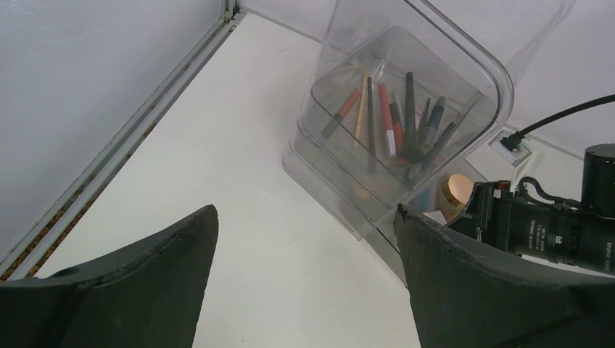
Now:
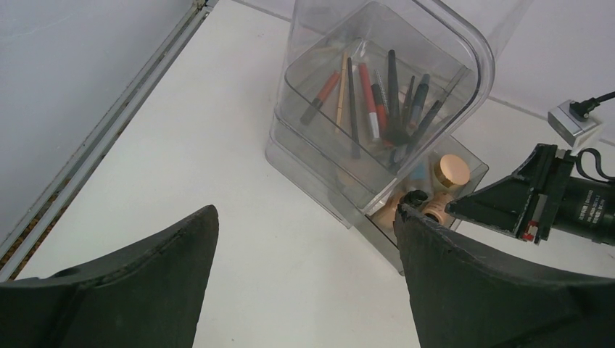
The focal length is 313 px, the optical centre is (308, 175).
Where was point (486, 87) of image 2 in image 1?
[504, 114]
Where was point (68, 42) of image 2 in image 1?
[108, 47]
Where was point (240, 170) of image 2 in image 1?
[257, 177]
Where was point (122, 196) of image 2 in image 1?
[145, 194]
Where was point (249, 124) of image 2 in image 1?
[268, 133]
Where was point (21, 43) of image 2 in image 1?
[69, 47]
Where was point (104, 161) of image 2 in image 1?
[129, 160]
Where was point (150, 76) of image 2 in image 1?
[176, 82]
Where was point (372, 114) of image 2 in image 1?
[389, 131]
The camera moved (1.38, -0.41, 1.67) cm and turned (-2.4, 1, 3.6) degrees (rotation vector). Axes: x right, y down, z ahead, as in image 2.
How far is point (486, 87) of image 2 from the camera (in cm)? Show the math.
Same point in image 1: (504, 114)
Lens distortion: small
With the camera's turn undone = (504, 114) rotated by (2.4, -1, -3.6) degrees = (494, 89)
Shift in x = 494 − 486 = 8 px, too small to triangulate
Estimated depth ≈ 20.7 cm
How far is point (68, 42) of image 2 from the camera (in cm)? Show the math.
Same point in image 1: (108, 47)
Lens distortion: small
With the camera's turn undone = (108, 47) rotated by (2.4, -1, -3.6) degrees = (88, 43)
Shift in x = 88 − 68 = 20 px
Pixels from centre = 88 − 308 = -220 px
Depth = (focal length × move right − pixels from centre × move ahead) ÷ shift = (313 × 1.38 − (-220) × 1.67) ÷ 20 = (431.94 − (-367.4)) ÷ 20 = 799.34 ÷ 20 = 40.0 cm
